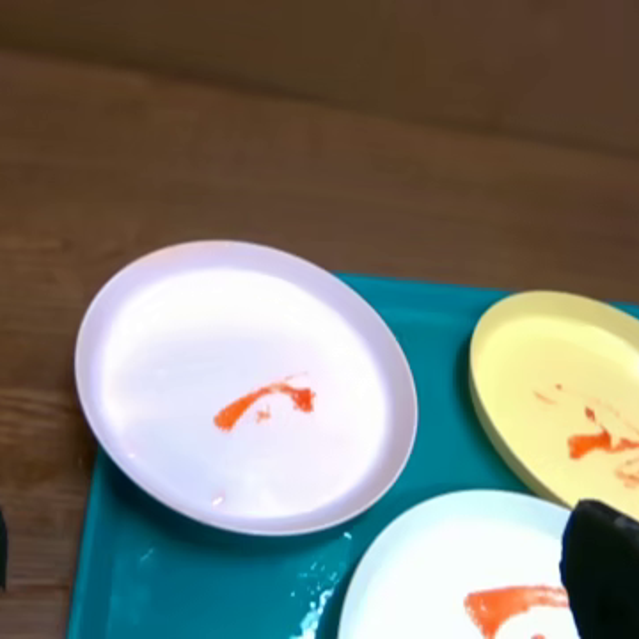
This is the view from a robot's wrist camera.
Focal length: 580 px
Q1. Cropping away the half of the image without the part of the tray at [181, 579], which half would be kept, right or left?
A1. left

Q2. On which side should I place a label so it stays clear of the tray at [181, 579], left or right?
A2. right

